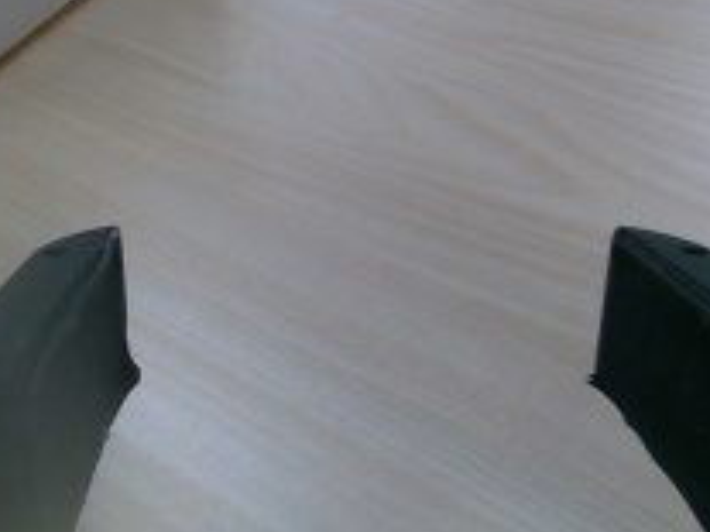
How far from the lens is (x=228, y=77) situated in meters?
0.259

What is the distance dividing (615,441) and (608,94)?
12.2 centimetres

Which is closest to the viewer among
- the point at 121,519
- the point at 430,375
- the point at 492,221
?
the point at 121,519

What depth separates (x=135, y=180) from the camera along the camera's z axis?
0.231 m

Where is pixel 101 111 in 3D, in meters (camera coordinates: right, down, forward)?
(-0.088, -0.054, 0.249)

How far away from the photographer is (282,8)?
0.923 ft

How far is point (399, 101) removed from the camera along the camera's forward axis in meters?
0.251

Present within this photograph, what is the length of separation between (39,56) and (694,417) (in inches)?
10.08

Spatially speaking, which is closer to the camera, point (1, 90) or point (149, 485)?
point (149, 485)

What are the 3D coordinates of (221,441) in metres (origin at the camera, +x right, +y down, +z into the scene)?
(-0.033, 0.043, 0.183)

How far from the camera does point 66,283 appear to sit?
83 mm

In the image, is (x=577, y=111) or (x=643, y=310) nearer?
(x=643, y=310)

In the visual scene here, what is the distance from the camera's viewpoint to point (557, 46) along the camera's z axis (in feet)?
0.878

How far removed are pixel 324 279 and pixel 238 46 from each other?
108mm

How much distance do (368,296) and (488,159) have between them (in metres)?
0.064

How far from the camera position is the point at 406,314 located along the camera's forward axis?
204mm

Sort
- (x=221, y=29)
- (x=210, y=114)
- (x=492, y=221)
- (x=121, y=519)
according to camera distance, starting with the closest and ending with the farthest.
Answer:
(x=121, y=519)
(x=492, y=221)
(x=210, y=114)
(x=221, y=29)

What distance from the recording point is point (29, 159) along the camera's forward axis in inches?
9.30

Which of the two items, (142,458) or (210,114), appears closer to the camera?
(142,458)

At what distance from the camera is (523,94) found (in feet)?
0.830

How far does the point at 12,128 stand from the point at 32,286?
0.188 metres

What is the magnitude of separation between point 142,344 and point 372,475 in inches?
2.75

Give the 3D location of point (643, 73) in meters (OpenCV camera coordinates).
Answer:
(0.098, -0.066, 0.259)
